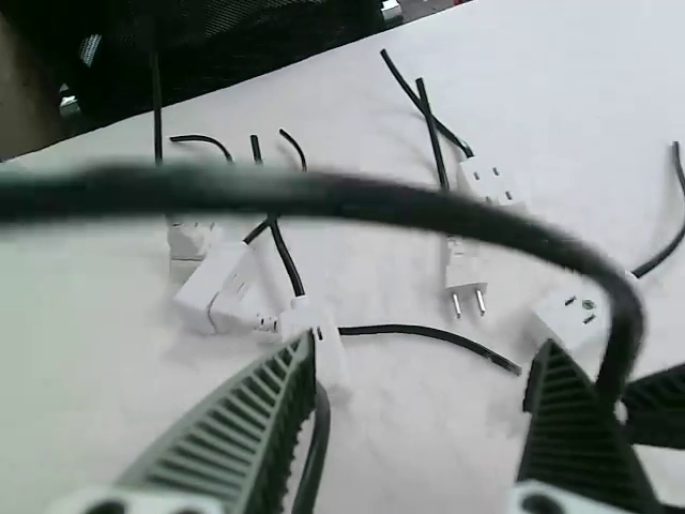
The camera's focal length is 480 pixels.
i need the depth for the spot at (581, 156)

About 0.314 m

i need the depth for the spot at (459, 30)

About 0.434 m

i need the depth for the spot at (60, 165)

About 0.412 m

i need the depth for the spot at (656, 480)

About 0.198 m

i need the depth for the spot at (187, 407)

About 0.254 m

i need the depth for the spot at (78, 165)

About 0.405 m

